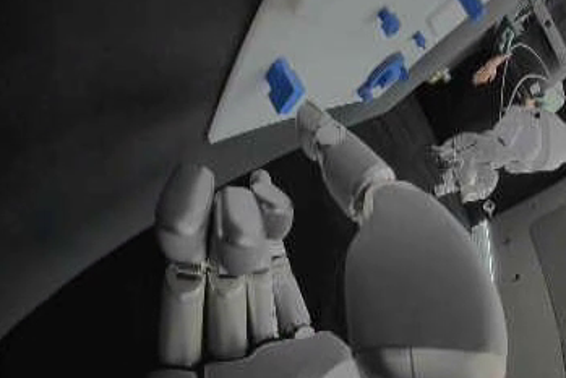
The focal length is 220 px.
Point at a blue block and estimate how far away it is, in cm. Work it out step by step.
Location: (287, 88)
Opposite edges: (270, 93), (297, 78)
Size in pixels = √((297 − 270)² + (93 − 78)²) = 31 px
Actual size ≈ 2.0 cm
Distance = focal length × actual size / size in pixels = 220 × 2.0 / 31 = 14.2 cm
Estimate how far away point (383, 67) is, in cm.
25.8
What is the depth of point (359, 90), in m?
0.30
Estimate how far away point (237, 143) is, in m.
0.22
